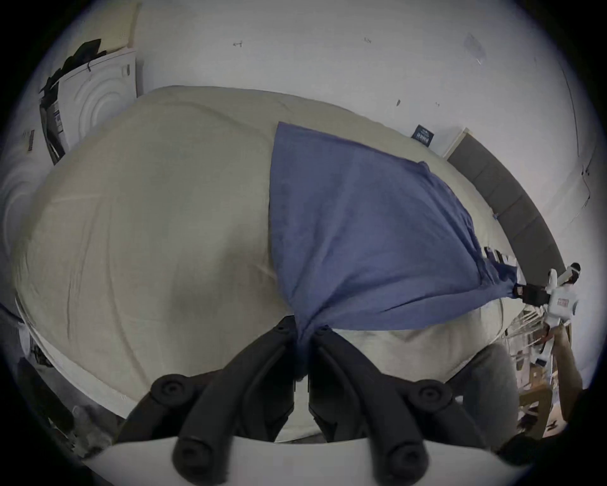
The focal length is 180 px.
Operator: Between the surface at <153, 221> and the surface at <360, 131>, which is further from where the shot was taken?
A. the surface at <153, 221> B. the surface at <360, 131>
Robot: B. the surface at <360, 131>
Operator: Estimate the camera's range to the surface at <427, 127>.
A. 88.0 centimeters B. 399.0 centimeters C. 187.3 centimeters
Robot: A. 88.0 centimeters
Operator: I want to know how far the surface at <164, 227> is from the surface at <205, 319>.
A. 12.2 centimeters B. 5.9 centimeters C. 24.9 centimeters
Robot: A. 12.2 centimeters
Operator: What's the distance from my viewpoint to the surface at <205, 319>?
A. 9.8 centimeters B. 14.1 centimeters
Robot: B. 14.1 centimeters
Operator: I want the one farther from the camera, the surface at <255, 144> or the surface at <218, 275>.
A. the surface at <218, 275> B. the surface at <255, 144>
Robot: B. the surface at <255, 144>
